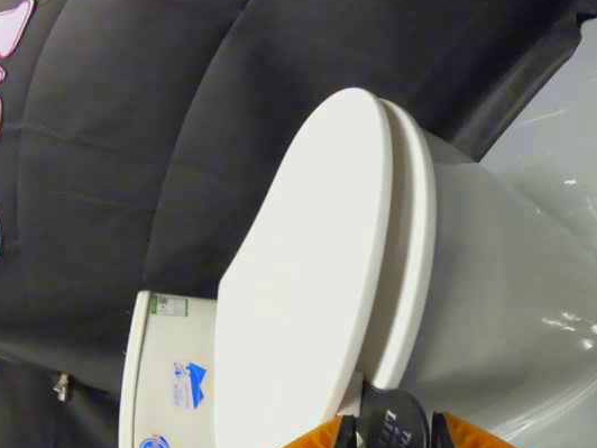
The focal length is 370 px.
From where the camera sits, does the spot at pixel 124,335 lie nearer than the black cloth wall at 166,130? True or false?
false

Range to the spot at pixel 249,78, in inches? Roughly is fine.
In camera coordinates, the spot at pixel 249,78 has a depth of 24 inches.

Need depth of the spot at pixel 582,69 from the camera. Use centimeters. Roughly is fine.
From the viewpoint of this photo, the spot at pixel 582,69 is 51 centimeters away.

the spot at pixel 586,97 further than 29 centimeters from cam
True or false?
true

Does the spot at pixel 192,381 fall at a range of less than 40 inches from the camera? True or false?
true

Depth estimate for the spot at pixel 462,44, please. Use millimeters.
The z-distance from the camera to the spot at pixel 462,44 is 573 millimeters.

